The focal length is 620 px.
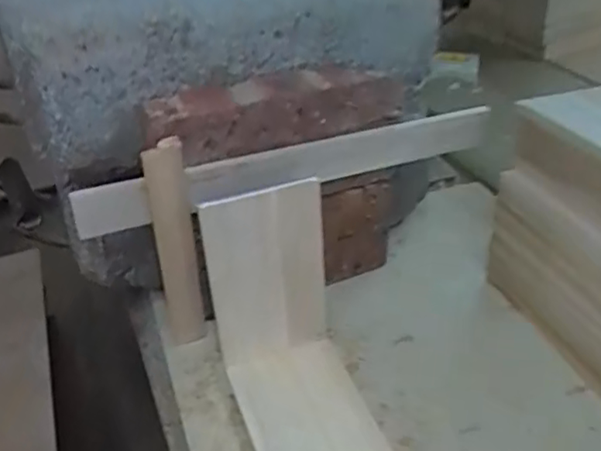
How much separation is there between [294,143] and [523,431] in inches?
11.03

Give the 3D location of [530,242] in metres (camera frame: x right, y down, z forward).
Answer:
(0.190, 0.014, 0.512)

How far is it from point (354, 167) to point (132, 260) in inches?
8.29

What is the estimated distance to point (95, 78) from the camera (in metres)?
0.440

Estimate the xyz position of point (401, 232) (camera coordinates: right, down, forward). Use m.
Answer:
(0.106, 0.007, 0.648)

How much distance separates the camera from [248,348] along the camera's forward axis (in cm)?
48.8

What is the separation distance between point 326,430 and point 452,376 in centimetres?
11.7

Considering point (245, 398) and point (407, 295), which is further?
point (407, 295)

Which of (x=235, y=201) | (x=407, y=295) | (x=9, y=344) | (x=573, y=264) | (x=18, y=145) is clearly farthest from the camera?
(x=18, y=145)

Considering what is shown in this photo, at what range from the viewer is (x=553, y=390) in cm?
48.4

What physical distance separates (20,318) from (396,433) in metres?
0.651

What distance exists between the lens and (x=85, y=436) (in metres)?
1.268

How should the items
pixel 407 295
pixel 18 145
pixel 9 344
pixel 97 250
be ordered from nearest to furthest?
pixel 97 250, pixel 407 295, pixel 9 344, pixel 18 145

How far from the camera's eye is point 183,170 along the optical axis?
458 mm

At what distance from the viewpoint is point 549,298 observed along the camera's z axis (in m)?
0.514

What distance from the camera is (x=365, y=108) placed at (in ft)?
1.662

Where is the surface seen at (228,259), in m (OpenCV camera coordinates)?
(-0.052, 0.024, 0.449)

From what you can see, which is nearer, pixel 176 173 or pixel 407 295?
pixel 176 173

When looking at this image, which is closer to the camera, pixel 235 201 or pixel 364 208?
pixel 235 201

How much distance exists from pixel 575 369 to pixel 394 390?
0.144 metres

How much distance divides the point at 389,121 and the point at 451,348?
0.664 ft

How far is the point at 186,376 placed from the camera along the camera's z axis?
0.514 meters

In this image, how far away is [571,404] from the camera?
471 millimetres
